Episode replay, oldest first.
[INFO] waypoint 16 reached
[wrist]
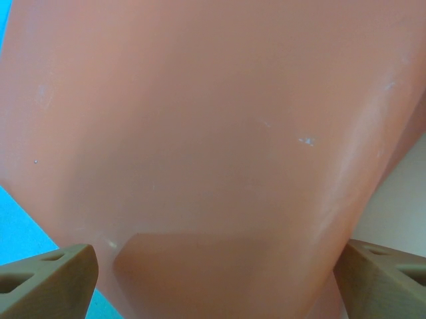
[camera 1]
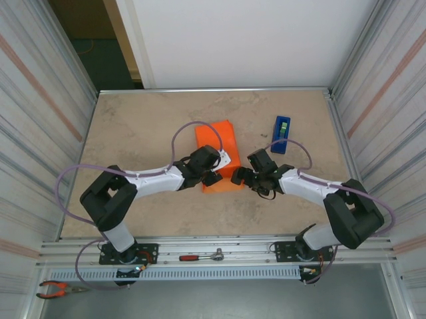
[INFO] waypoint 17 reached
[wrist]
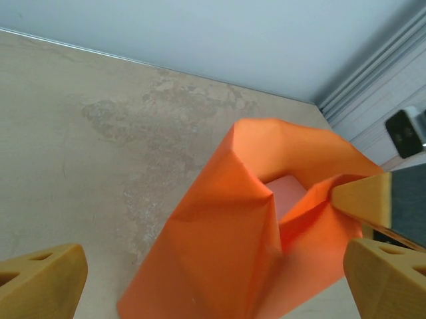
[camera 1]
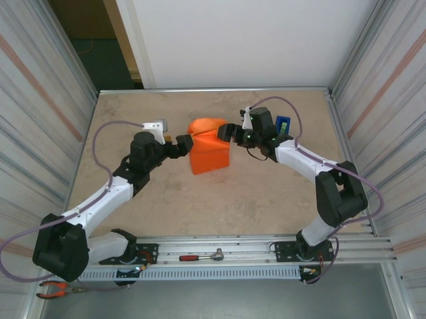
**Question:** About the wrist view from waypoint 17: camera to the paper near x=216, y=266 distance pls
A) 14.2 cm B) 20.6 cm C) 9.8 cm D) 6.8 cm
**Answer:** A

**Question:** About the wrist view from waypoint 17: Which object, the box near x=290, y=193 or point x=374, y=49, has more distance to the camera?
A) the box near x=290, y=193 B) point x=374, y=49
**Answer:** B

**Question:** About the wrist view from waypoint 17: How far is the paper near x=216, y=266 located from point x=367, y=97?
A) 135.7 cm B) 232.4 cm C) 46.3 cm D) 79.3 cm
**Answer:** D

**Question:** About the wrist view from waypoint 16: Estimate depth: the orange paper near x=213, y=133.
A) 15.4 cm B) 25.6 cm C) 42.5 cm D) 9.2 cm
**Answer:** D

